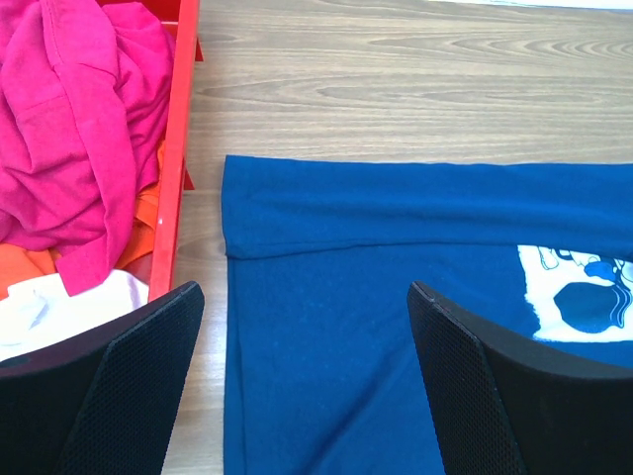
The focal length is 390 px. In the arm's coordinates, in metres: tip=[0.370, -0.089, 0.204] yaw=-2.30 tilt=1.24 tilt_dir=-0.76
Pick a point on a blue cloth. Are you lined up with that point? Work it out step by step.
Blue cloth: pixel (330, 241)
Where the gripper would land if lowered vertically: (288, 343)
Offset right in the picture: about 0.035 m
Offset up in the picture: about 0.088 m
Picture right, in the arm's axes = (cos(yaw), sin(yaw)) = (cos(-2.30), sin(-2.30)) = (-0.666, -0.746)
Picture up, in the arm's axes = (-sin(yaw), cos(yaw)) = (0.746, -0.666)
Move = offset right * picture right + offset up * picture up = 0.035 * (-0.666, -0.746) + 0.088 * (0.746, -0.666) = (0.042, -0.085) m
Goal = tip + move = (0.370, -0.089) + (0.042, -0.085) = (0.412, -0.174) m
Length of the move = sqrt(0.042^2 + (-0.085)^2) = 0.095 m
Lined up (within 0.02 m)? 0.095 >= 0.02, so no
